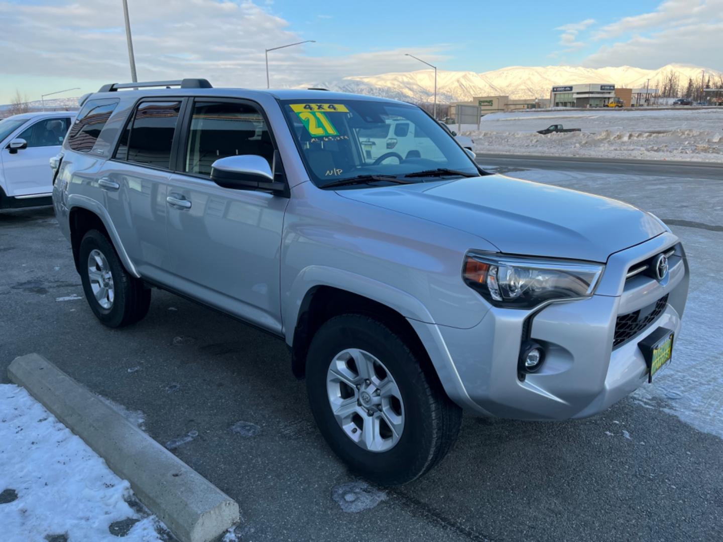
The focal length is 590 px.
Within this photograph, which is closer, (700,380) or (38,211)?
(700,380)

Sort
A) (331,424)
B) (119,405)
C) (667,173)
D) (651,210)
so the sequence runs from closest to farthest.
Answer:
(331,424), (119,405), (651,210), (667,173)

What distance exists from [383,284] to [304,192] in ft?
2.51

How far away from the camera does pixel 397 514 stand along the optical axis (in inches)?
105

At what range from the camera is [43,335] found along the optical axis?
483cm

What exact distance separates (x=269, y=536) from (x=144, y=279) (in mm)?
2519

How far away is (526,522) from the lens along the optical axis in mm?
2617

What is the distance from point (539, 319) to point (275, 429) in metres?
1.79

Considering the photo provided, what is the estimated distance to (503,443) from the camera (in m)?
3.28

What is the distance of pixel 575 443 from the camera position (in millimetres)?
3289

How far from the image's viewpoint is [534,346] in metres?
2.31

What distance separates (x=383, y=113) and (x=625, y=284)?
6.71 feet

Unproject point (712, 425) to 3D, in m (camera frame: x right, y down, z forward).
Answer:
(2.02, 0.89, 3.38)

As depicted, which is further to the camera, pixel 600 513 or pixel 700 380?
pixel 700 380

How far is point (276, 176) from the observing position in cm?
321

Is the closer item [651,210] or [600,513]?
[600,513]

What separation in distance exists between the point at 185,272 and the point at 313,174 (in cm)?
131

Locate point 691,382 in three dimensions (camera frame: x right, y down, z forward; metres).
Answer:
(2.18, 0.74, 3.89)

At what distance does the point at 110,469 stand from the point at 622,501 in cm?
245

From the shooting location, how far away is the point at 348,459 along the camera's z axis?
2947 millimetres

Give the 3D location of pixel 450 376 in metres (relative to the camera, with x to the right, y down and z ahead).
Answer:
(0.37, 0.44, 2.43)

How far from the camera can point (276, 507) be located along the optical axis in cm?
271

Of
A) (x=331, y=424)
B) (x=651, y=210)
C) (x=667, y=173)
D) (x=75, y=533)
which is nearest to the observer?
(x=75, y=533)
